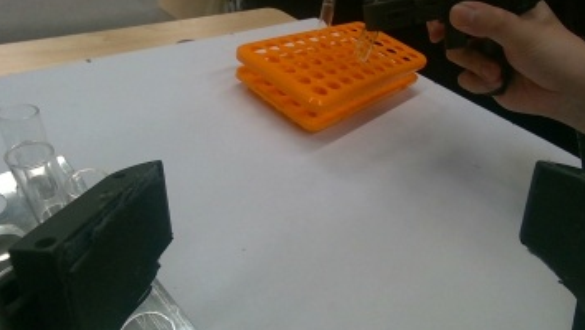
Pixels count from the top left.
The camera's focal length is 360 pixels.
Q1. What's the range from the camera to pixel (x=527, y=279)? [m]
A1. about 0.288 m

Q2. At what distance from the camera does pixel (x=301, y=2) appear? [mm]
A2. about 1374 mm

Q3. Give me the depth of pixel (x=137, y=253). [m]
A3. about 0.077 m

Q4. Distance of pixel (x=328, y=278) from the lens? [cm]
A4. about 25.3 cm

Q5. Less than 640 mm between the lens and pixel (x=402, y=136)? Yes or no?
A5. yes

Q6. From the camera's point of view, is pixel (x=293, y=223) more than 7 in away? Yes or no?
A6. yes

